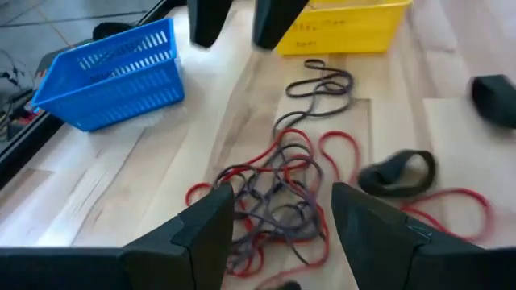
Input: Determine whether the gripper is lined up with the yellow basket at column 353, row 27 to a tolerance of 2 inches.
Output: no
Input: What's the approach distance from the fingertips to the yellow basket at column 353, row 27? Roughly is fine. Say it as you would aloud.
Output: eight inches
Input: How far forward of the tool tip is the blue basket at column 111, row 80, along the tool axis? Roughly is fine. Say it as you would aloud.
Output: six inches
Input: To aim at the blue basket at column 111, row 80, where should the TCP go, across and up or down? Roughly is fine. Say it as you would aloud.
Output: six inches left and one inch up
